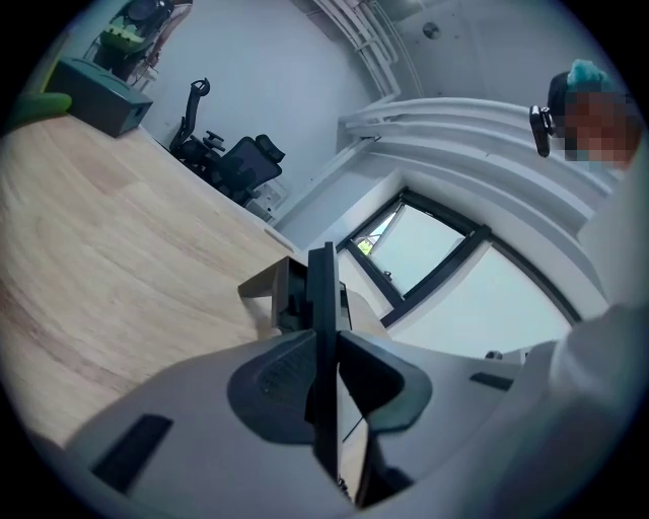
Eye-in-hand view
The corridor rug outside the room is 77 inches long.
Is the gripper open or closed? Closed on a dark object
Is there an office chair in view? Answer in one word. Yes
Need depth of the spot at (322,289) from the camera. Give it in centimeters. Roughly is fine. 11cm
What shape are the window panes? Roughly rectangular
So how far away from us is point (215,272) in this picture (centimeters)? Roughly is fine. 17cm
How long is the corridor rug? The corridor rug is 77 inches long.
